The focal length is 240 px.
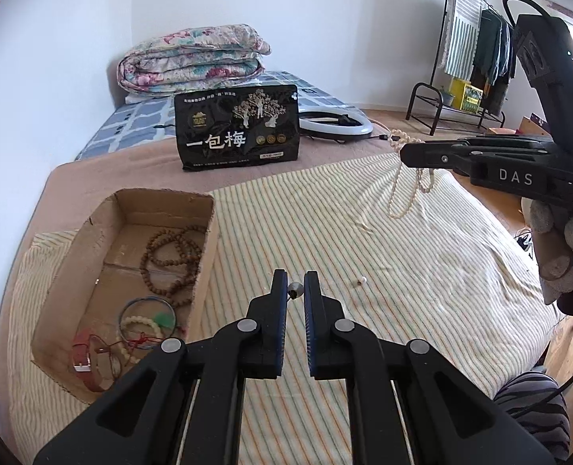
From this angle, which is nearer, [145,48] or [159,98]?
[145,48]

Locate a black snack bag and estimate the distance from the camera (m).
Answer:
[237,128], 0.420 m

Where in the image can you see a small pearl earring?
(295, 290)

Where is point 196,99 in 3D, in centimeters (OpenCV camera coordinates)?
(-16.6, -23.7, 37.2)

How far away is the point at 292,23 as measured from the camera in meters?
1.189

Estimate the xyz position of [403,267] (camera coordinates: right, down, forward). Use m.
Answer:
(0.158, 0.050, 0.303)

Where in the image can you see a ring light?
[334, 124]

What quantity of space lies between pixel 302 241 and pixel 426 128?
1957 millimetres

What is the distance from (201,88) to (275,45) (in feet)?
2.389

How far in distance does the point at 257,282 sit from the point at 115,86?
1203 millimetres

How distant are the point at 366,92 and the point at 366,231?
6.249ft

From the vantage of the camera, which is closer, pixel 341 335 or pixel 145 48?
pixel 341 335

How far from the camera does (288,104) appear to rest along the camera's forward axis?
0.418 metres

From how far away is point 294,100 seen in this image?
0.415m

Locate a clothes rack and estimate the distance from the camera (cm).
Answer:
(471, 61), 125.8 cm

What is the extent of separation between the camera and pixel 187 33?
752 millimetres

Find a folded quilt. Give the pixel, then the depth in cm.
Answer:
(192,59), 84.7 cm

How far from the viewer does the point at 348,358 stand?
0.069m

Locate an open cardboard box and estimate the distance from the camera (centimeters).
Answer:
(106, 283), 24.6 centimeters

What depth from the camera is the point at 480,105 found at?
1.623m

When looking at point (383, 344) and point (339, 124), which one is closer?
point (383, 344)

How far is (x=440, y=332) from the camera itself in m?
0.233

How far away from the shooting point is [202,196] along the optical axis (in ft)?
0.937
